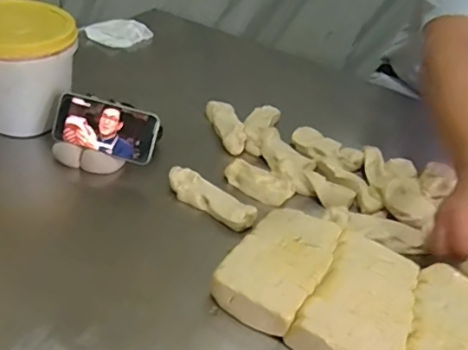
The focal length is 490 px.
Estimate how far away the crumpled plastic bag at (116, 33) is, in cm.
110.5
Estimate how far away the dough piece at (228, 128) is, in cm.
85.9
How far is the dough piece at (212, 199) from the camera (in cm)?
70.3
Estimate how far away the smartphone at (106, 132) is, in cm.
73.1
